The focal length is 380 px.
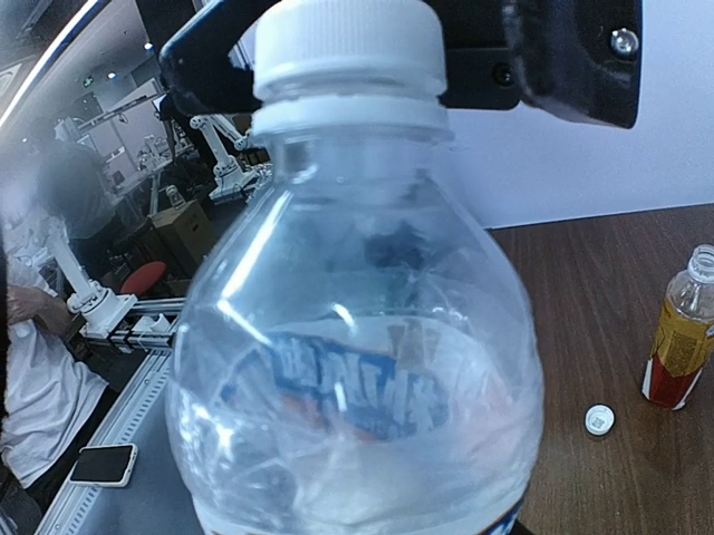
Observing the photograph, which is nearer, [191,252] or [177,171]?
[191,252]

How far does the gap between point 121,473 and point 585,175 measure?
3.064 ft

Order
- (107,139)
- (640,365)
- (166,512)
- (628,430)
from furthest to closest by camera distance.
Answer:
(107,139)
(166,512)
(640,365)
(628,430)

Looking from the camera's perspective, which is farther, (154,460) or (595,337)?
(154,460)

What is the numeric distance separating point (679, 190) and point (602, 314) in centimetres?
37.0

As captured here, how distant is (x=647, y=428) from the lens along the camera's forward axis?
0.288 metres

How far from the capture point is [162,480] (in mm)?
430

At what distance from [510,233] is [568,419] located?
0.374 meters

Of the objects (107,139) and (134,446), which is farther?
(107,139)

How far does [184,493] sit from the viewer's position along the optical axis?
0.406 meters

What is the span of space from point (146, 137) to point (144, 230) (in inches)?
47.63

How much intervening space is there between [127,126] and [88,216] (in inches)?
46.63

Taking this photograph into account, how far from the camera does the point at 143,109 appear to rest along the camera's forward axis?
2988mm

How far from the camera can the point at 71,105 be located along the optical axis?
3.174 metres

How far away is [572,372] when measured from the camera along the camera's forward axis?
1.256ft

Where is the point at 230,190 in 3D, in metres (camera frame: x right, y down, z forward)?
(-0.485, -0.276, 1.318)

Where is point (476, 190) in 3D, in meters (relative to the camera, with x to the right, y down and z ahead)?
(0.220, -0.144, 0.696)

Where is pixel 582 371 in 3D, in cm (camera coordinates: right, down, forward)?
(25.6, 12.4, 37.7)

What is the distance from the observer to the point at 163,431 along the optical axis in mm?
513

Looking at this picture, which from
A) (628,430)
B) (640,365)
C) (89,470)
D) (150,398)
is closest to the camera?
(628,430)

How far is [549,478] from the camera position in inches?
11.73

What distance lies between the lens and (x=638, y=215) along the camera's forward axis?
0.546 meters

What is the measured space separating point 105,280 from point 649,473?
3.077 m
